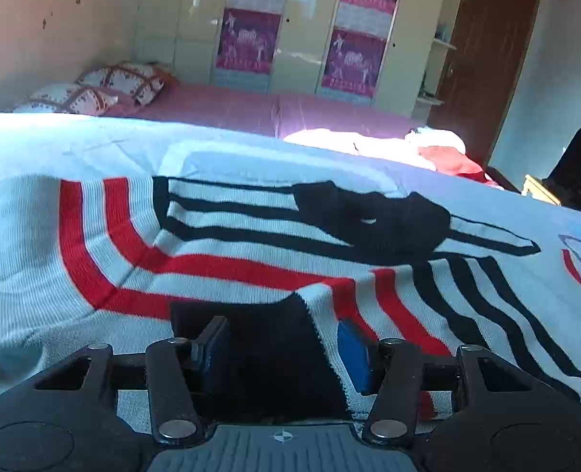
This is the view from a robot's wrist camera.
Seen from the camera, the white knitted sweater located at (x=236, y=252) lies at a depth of 23.4 cm.
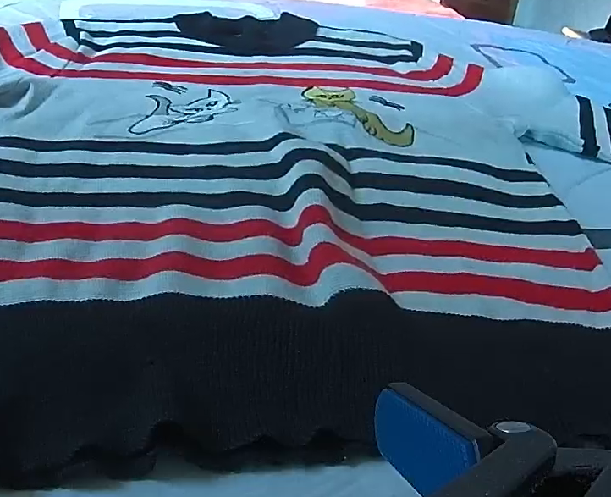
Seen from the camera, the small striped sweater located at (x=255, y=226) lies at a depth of 36.9 cm.
